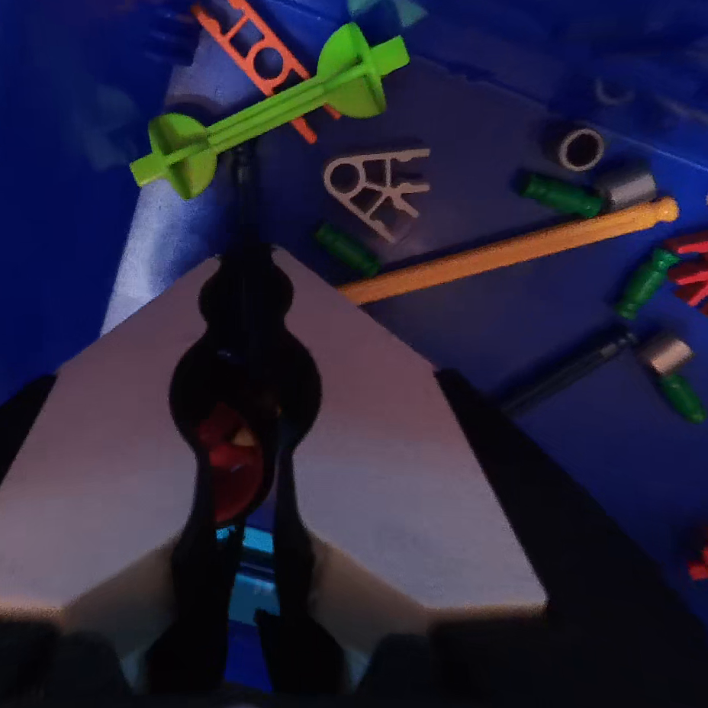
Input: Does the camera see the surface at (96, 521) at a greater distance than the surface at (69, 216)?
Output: No
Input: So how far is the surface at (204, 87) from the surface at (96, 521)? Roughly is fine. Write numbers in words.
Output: Ten centimetres
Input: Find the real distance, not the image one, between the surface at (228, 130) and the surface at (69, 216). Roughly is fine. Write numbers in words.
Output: Four centimetres
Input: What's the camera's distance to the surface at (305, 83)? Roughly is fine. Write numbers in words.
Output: Twelve centimetres
